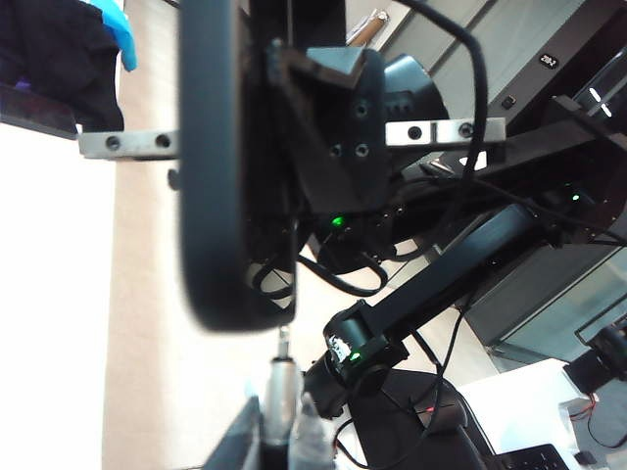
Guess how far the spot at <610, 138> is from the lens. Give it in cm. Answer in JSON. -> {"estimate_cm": 36.5}
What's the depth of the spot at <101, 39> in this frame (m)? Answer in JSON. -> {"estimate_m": 0.744}
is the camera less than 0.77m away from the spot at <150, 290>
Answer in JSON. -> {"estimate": false}
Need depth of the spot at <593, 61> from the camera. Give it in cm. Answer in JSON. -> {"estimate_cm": 340.3}
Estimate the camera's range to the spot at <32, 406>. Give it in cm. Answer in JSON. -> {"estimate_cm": 35.2}
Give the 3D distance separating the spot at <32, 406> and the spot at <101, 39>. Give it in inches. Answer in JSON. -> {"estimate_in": 24.5}
